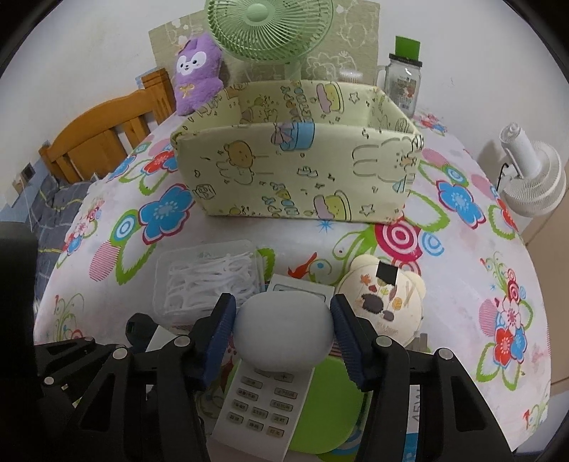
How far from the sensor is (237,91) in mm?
227

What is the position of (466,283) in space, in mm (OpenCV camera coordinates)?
(174, 38, 151)

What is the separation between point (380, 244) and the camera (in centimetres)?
18.5

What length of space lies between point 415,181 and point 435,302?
0.523 feet

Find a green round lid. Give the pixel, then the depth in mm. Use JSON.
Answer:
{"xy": [327, 408], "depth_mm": 110}

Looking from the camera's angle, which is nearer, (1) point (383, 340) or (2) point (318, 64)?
(1) point (383, 340)

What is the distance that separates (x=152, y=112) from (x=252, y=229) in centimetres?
63.1

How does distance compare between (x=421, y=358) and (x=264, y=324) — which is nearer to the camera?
(x=421, y=358)

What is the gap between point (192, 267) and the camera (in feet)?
0.559

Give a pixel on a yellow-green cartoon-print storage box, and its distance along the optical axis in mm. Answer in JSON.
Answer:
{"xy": [295, 170], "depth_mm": 153}

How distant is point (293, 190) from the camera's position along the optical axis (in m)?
0.171

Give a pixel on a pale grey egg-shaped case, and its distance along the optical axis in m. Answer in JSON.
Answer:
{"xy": [284, 329], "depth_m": 0.102}

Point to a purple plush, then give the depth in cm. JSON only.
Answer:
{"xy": [195, 74], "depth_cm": 35.8}

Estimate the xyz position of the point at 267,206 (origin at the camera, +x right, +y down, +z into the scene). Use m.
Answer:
(-0.014, -0.033, 0.192)

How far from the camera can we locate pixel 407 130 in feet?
0.446

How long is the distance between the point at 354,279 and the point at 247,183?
114mm

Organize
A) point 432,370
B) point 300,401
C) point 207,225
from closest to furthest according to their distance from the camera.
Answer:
point 432,370 < point 300,401 < point 207,225

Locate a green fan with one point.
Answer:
(270, 28)

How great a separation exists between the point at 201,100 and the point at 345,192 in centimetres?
44.7

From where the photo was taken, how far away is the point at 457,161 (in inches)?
10.41

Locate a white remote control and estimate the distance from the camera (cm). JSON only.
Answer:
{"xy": [262, 401], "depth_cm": 9.9}

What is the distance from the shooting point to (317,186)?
0.163 m

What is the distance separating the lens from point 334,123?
24.7 cm
